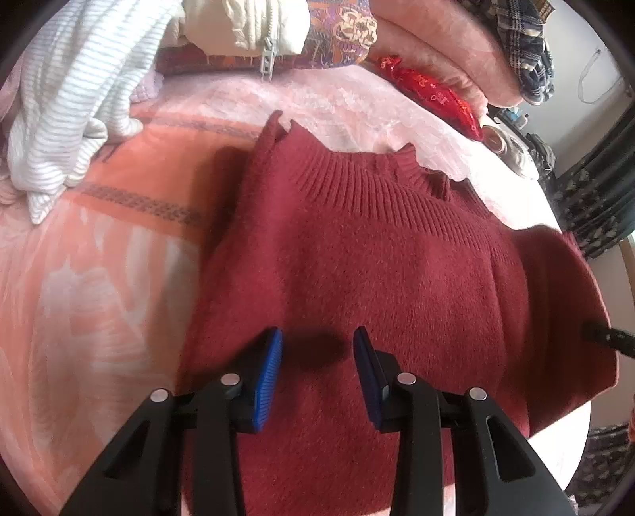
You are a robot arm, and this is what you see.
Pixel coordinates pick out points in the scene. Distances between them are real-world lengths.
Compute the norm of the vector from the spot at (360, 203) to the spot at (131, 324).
Just about 17.9 cm.
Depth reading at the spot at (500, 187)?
Roughly 35.6 cm.
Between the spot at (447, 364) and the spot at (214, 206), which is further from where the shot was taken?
The spot at (214, 206) lies farther out.
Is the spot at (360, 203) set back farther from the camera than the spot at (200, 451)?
yes
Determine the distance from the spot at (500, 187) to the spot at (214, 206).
Just about 48.7 cm.
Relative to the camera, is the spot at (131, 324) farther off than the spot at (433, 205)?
no
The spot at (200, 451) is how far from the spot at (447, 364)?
Approximately 15.0 cm.
